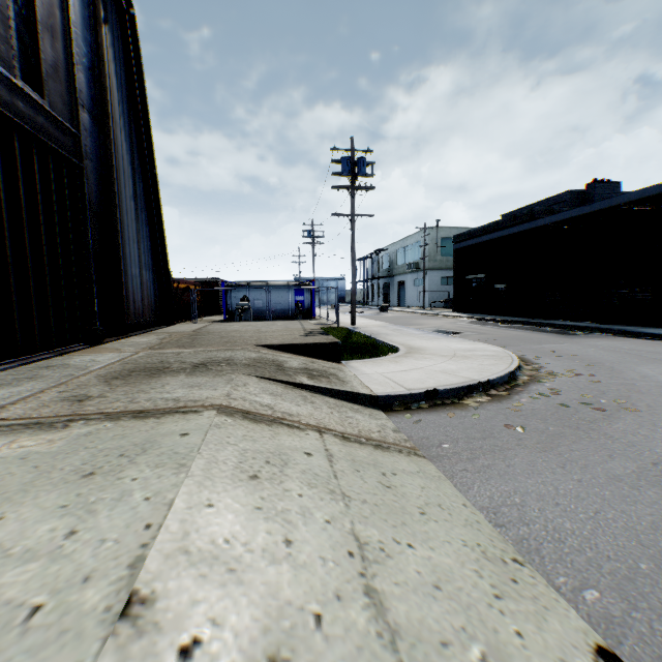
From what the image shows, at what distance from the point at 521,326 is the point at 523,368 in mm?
12416

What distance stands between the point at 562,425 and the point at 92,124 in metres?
12.6

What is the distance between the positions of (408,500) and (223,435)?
5.14ft

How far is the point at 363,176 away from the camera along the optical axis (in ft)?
57.5

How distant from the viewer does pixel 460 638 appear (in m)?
1.47

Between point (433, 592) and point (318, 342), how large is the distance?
6582 millimetres

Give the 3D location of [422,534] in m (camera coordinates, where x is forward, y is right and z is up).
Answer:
(2.18, 0.60, -1.34)

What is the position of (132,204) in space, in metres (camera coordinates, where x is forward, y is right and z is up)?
(11.46, -6.86, 4.39)

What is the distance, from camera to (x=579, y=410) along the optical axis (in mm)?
5094

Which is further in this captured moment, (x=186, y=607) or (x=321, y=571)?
(x=321, y=571)

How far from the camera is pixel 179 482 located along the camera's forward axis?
198 cm

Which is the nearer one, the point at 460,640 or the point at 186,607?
the point at 186,607

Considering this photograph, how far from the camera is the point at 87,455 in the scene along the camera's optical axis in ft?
7.72

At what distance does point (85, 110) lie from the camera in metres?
8.61

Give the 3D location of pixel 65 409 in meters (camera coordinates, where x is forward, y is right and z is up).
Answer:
(3.39, -2.72, -0.80)

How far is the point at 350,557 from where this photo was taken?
1771 millimetres

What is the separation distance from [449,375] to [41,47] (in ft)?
34.9

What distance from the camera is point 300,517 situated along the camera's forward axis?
6.49ft

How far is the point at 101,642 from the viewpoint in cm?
106

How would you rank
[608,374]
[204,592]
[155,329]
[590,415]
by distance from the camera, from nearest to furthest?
[204,592] → [590,415] → [608,374] → [155,329]

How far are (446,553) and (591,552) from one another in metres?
1.12

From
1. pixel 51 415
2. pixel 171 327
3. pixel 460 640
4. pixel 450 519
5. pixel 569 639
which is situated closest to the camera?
pixel 460 640

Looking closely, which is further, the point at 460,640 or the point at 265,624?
the point at 460,640
